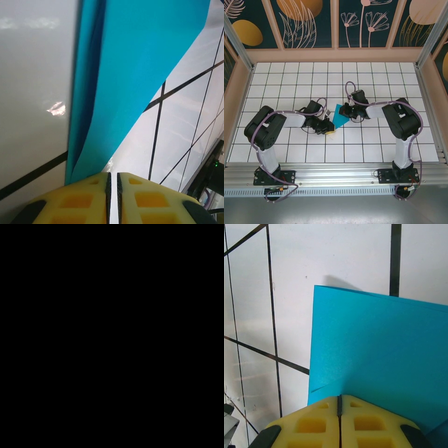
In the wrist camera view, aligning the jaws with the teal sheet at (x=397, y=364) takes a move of 2.0 cm to the right and 3.3 cm up.
